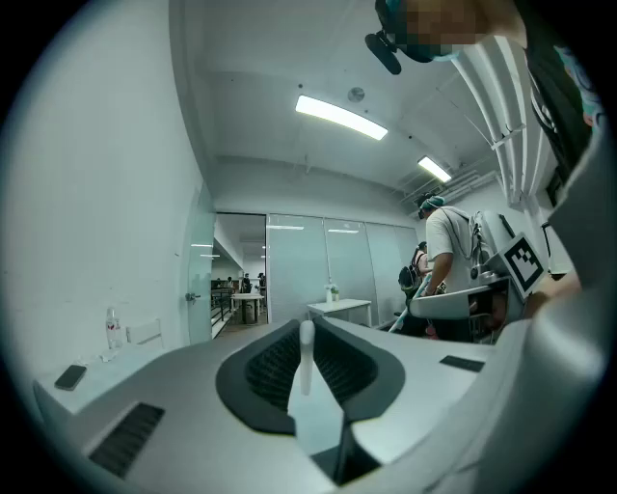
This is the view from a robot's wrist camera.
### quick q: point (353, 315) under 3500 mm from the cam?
Yes

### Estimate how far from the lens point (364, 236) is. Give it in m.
3.105

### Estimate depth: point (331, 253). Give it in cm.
267.1

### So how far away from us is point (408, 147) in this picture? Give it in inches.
89.9

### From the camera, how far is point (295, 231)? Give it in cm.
253.1

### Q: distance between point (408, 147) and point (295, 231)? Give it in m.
2.855

